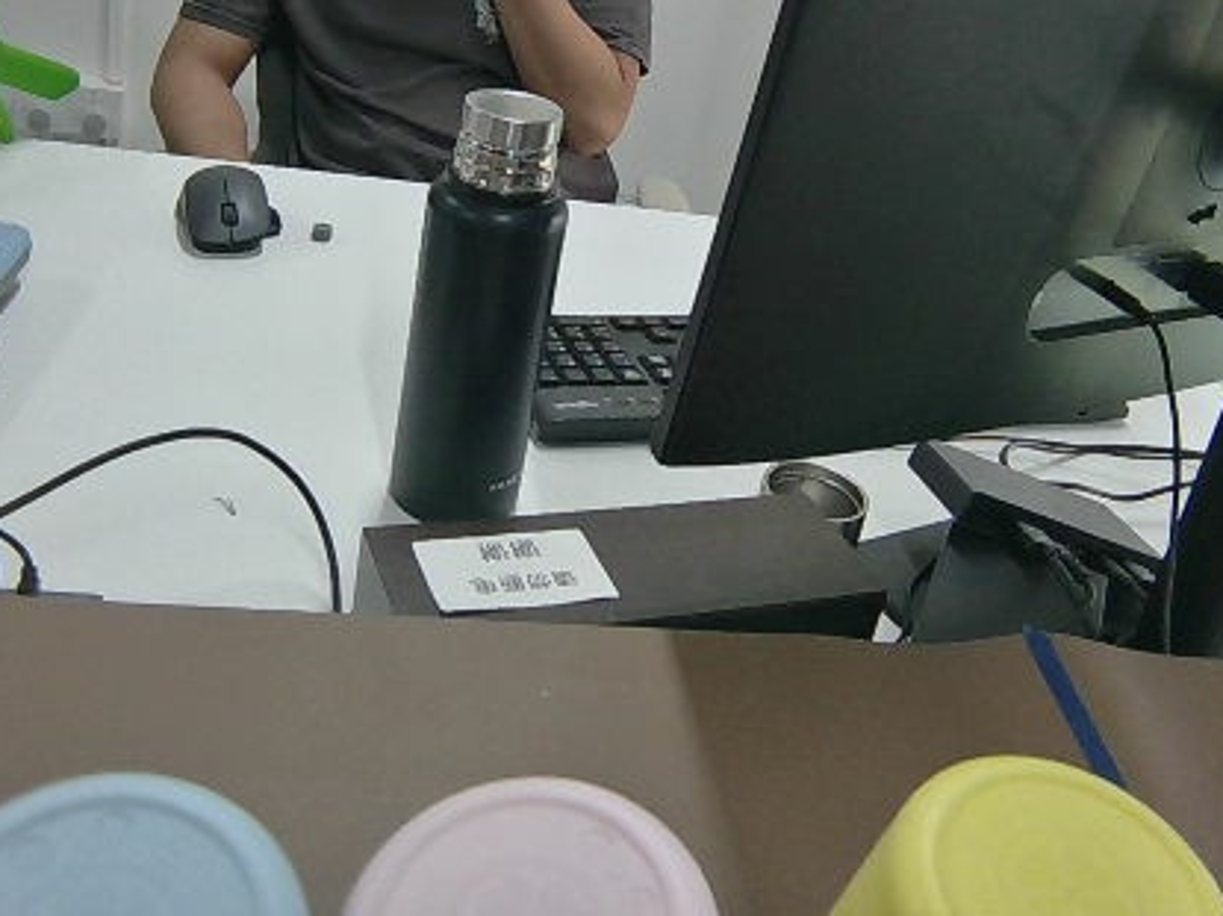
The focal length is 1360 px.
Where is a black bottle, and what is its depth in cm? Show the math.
Pixel: (496, 207)
Endpoints: (414, 297), (545, 316)
Apparent size = sqrt((545 - 414)^2 + (316 - 297)^2) = 132 px
Real size: about 6.6 cm
Distance from the camera = focal length * real size / apparent size = 1360 * 6.6 / 132 = 68.0 cm
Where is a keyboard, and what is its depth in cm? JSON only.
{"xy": [602, 363], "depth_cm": 87.5}
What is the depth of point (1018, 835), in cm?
22.5
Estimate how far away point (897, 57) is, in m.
0.490
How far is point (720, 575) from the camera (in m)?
0.611
